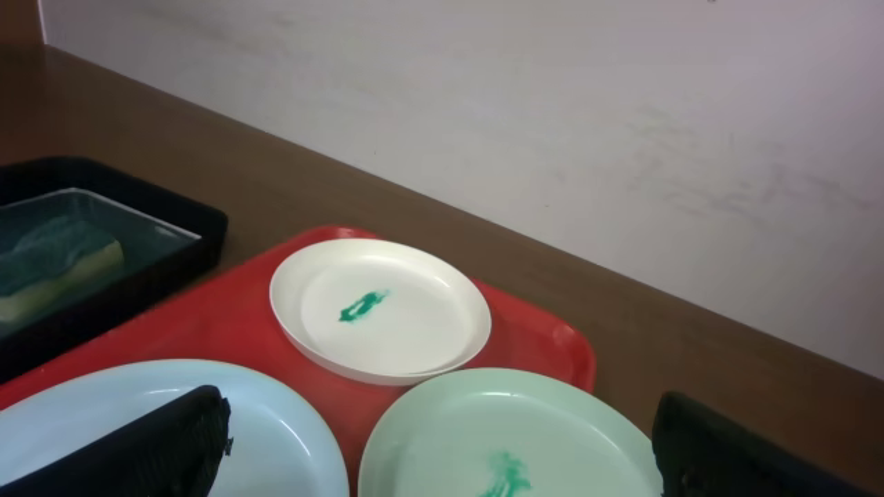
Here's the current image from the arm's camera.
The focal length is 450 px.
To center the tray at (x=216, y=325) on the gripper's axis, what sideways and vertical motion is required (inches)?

To center the tray at (x=216, y=325) on the tool axis, the gripper moves 6.6 inches left and 4.8 inches down.

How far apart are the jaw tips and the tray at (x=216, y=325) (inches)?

Approximately 11.5 inches.

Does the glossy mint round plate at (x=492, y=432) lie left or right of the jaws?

Right, I think.

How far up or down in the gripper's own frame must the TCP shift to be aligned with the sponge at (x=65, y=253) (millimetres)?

In the end effector's frame, the vertical correction needed to align with the sponge at (x=65, y=253) is 69 millimetres down.

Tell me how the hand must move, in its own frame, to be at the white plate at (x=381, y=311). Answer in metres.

You'd move 0.051 metres left, 0.146 metres down and 0.266 metres forward.

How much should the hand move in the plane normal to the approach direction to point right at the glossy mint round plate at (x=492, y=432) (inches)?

Shift 1.4 inches right and 6.7 inches down.

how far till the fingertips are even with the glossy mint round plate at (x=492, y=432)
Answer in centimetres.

15.3 centimetres or so.

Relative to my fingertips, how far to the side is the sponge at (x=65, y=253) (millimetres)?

I'd say 276 millimetres left.

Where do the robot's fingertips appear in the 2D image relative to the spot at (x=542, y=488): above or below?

In the 2D image, the robot's fingertips are above the spot at (x=542, y=488).

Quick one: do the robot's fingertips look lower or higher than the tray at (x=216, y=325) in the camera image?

In the camera image, the robot's fingertips appear lower than the tray at (x=216, y=325).

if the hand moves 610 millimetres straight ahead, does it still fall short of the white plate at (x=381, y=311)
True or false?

False

